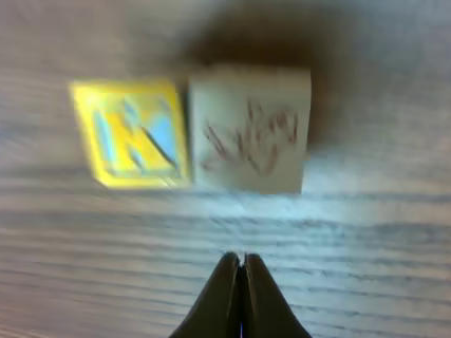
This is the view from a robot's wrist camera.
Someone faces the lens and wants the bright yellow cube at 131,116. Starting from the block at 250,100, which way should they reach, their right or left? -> Right
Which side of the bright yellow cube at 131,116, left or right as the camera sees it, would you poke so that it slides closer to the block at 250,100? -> Left
